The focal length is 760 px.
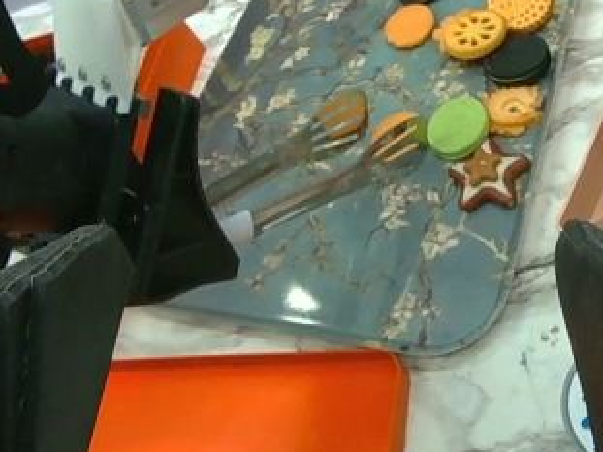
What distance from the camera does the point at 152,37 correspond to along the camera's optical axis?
321 millimetres

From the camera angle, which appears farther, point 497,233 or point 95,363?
point 497,233

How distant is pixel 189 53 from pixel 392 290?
0.335 m

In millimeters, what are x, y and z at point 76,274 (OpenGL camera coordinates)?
(-37, -8, -131)

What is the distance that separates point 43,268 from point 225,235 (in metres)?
0.283

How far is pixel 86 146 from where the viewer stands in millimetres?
330

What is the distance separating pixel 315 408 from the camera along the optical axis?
0.462 m

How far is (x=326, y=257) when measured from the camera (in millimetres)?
511

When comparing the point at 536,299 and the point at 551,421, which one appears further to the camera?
the point at 536,299

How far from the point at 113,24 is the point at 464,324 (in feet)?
0.836

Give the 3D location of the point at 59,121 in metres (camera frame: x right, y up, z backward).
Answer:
(-0.101, 0.044, -0.323)

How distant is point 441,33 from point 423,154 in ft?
0.324

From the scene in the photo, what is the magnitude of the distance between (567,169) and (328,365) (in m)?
0.190

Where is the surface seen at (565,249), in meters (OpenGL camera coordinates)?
(0.050, -0.004, -0.142)

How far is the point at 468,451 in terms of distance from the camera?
15.97 inches

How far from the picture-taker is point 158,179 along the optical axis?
342mm

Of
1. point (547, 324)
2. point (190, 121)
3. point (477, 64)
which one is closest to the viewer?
point (190, 121)

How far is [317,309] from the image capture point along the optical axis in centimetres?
49.4

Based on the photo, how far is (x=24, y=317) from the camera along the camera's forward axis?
0.113 m

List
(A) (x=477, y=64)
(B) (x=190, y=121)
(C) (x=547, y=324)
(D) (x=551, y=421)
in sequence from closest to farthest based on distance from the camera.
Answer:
(B) (x=190, y=121) → (D) (x=551, y=421) → (C) (x=547, y=324) → (A) (x=477, y=64)

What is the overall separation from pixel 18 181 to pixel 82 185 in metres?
0.028

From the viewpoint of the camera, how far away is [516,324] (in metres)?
0.427

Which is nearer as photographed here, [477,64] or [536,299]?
[536,299]
